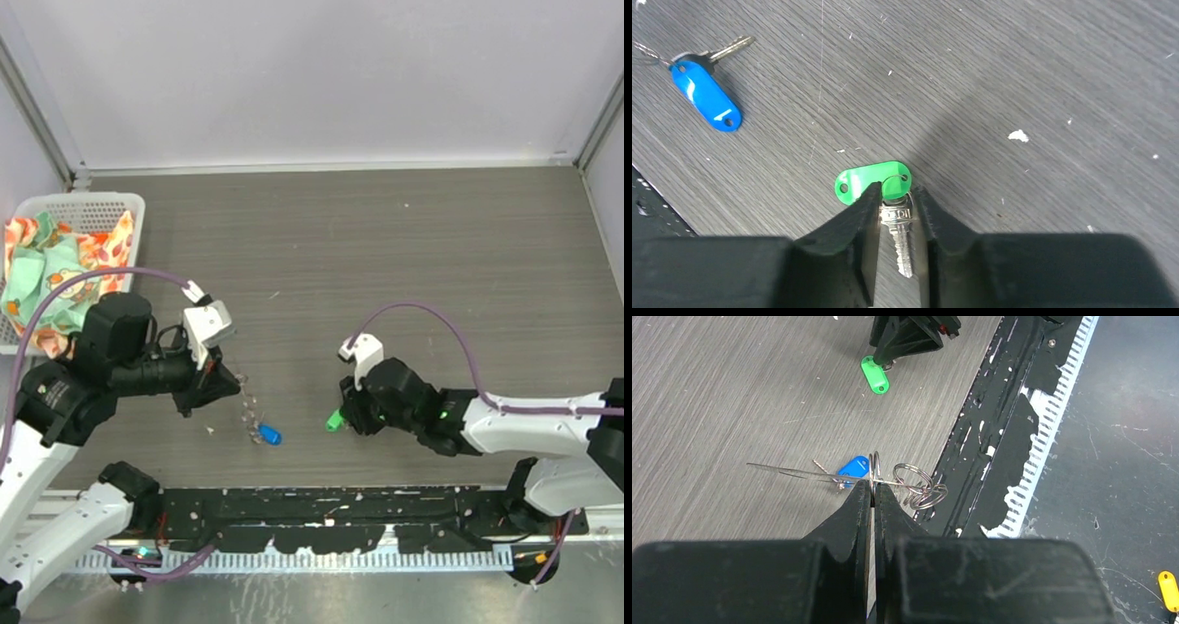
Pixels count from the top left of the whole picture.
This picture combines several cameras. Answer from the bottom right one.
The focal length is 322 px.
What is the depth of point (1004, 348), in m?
0.424
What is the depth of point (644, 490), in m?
0.333
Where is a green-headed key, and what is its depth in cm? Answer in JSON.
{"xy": [875, 376], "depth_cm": 38.4}
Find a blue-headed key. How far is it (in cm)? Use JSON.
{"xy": [853, 469], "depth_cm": 36.3}
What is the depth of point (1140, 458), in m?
0.430
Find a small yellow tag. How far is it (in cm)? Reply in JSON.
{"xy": [1168, 591], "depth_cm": 40.6}
